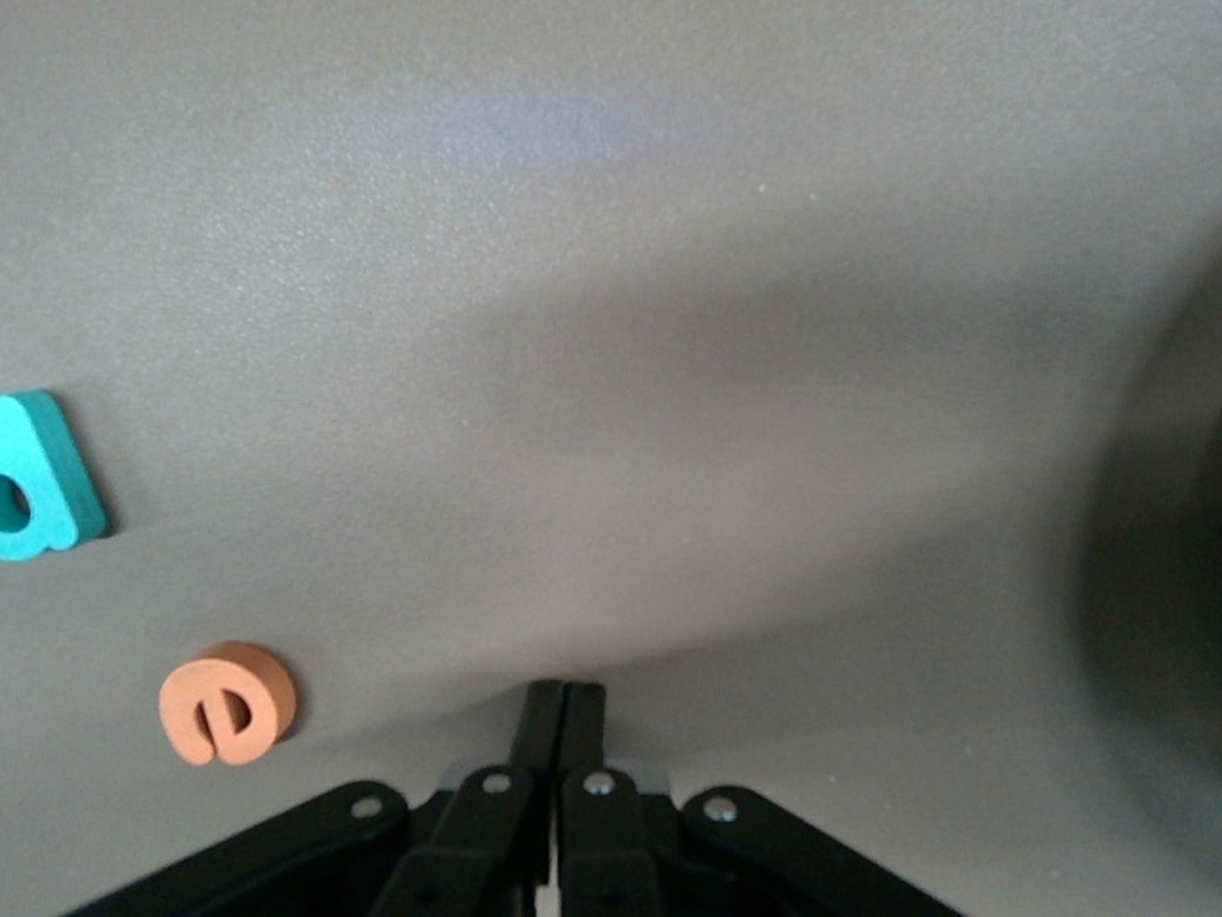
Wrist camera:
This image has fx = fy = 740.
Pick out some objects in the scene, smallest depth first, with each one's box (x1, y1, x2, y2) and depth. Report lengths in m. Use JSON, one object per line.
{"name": "teal foam letter", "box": [0, 392, 107, 562], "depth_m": 0.143}
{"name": "orange foam letter", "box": [158, 642, 298, 766], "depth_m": 0.156}

